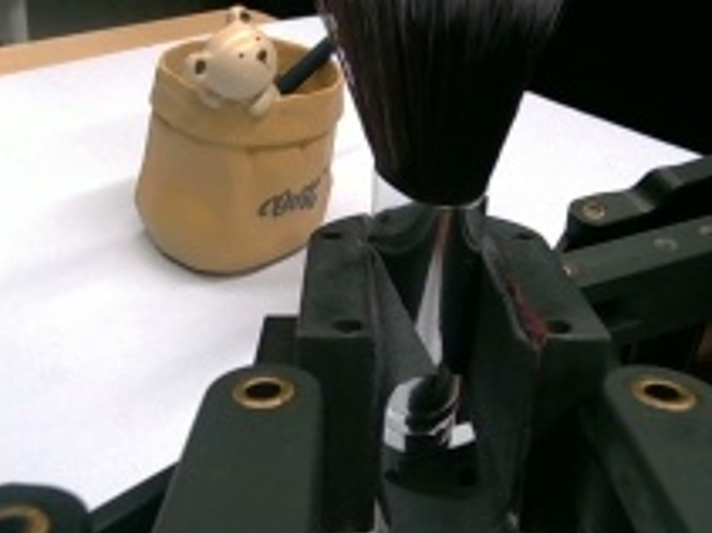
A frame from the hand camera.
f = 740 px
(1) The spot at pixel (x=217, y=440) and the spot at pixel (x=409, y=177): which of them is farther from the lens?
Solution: the spot at pixel (x=409, y=177)
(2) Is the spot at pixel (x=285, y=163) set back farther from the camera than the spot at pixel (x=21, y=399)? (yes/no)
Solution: yes
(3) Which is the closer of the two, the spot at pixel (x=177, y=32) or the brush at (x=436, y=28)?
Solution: the brush at (x=436, y=28)
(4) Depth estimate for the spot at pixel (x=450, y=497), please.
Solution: approximately 9.1 centimeters
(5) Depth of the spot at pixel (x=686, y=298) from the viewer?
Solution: approximately 14.8 centimeters
